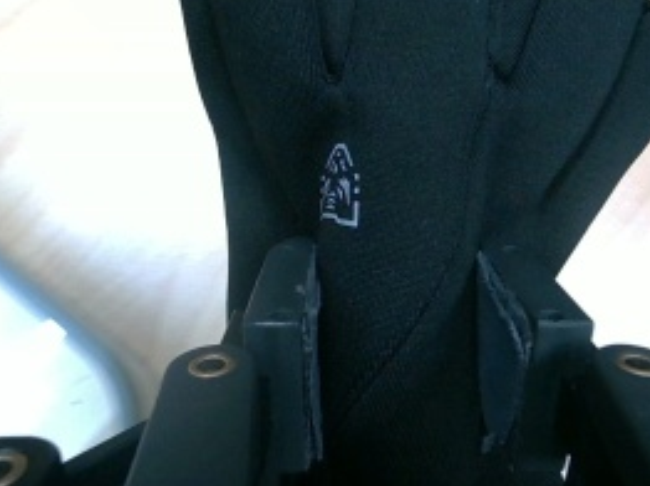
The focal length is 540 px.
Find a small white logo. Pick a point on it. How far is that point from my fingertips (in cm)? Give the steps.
Where the fingertips would meet: at (381, 267), depth ≈ 10.8 cm
Small white logo: at (341, 189), depth ≈ 9.3 cm
Forward = object depth - fingertip depth = 9.3 - 10.8 = -1.5 cm
Right of the fingertips ≈ -0.8 cm
Down from the fingertips ≈ -1.3 cm
Straight-line distance = √(forward² + right² + down²) = √((-1.5)² + (-0.8)² + (-1.3)²) = 2.1 cm
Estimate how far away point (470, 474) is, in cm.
10.1
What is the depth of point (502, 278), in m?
0.089
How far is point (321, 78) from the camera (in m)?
0.090
